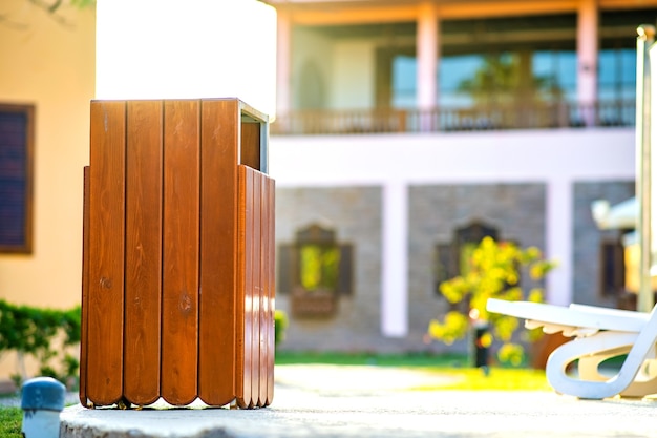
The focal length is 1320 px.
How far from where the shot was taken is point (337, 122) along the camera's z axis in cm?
2480

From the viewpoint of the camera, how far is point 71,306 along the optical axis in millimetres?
11859

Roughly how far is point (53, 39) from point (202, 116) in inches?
254

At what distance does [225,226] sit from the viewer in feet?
17.6

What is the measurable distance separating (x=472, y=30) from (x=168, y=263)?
2004 cm

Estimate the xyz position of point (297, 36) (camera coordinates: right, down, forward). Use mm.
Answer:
(-613, -3618, 26109)

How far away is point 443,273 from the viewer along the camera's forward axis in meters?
23.4

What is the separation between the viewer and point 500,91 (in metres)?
24.9

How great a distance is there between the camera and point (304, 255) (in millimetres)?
24141

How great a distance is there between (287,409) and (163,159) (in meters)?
1.20

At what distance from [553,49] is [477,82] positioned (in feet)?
5.08

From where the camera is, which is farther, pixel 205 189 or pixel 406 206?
pixel 406 206

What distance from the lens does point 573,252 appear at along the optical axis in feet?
74.0

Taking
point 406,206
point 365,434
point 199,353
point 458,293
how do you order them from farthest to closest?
point 406,206, point 458,293, point 199,353, point 365,434

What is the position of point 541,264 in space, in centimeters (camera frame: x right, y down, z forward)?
(275, 58, 1703)

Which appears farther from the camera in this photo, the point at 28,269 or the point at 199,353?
the point at 28,269

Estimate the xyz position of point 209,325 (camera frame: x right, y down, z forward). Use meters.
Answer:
(-0.48, 0.43, 5.30)

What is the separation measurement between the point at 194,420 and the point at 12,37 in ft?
24.5

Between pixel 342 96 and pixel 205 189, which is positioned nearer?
pixel 205 189

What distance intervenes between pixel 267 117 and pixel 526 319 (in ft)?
7.14

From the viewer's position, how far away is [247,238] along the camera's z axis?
5.45 meters

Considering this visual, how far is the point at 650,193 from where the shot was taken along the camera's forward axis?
10.5 metres

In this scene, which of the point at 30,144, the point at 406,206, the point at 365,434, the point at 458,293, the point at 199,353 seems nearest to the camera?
the point at 365,434
